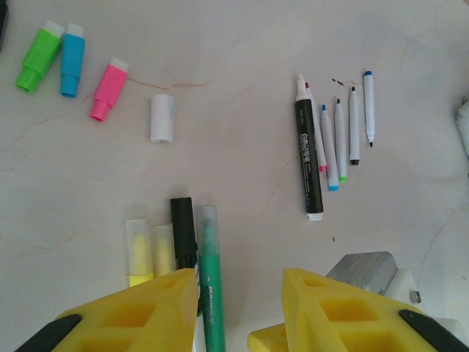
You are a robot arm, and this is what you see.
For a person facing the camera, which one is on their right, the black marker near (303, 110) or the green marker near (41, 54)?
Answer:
the green marker
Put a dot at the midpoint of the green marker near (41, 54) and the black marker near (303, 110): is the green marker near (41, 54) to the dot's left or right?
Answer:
left
